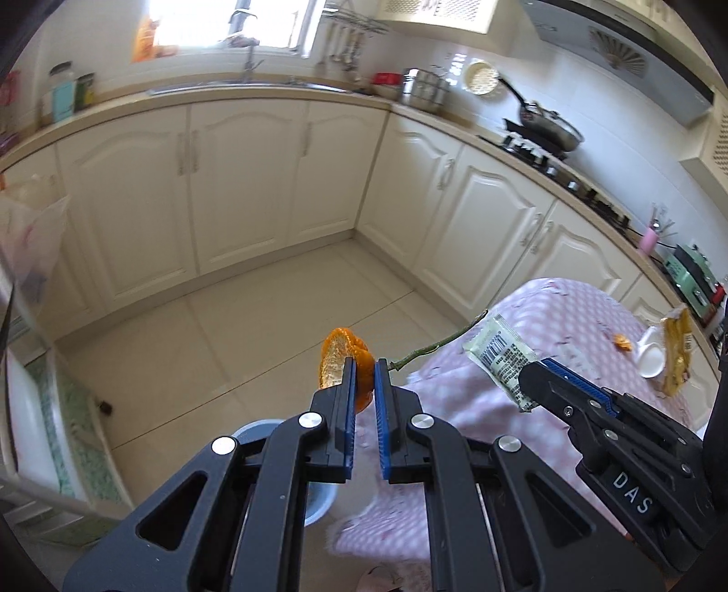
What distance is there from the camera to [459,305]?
1.199 m

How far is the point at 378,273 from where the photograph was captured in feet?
4.564

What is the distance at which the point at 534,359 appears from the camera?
0.149m

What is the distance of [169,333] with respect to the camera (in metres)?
0.848

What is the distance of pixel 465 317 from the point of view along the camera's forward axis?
3.924ft

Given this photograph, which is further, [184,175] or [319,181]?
[319,181]

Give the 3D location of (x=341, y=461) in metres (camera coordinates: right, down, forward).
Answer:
(-0.006, 0.044, 0.066)

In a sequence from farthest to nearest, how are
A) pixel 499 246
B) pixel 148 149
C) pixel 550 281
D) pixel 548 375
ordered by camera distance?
pixel 499 246, pixel 148 149, pixel 550 281, pixel 548 375

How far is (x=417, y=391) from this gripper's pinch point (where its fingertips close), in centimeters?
21.4

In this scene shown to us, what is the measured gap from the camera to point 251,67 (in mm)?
842

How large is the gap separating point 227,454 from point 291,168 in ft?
3.502

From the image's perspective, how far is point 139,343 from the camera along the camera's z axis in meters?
0.772

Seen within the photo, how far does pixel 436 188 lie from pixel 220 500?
1182 millimetres

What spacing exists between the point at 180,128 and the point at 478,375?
895 millimetres

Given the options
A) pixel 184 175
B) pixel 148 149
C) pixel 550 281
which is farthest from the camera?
pixel 184 175

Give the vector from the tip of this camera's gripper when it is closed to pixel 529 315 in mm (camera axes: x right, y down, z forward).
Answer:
(186, -14, 146)

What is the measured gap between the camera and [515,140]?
0.958 m

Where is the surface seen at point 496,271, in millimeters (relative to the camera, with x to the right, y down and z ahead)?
(518, -99, 1015)

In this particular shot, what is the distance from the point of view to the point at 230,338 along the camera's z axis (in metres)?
0.927

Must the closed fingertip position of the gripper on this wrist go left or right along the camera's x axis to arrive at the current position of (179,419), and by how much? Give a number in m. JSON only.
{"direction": "left", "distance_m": 0.561}

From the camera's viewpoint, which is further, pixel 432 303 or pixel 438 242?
pixel 432 303

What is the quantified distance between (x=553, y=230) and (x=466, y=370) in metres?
0.815

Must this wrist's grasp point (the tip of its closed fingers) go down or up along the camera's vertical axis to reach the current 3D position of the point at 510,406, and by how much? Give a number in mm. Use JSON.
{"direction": "down", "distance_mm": 60}

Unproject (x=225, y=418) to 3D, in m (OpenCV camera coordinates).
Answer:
(-0.419, 0.370, 0.724)

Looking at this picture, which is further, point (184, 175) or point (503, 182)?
point (503, 182)

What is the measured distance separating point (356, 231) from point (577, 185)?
1.120 m

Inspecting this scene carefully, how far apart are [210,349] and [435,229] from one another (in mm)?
1004
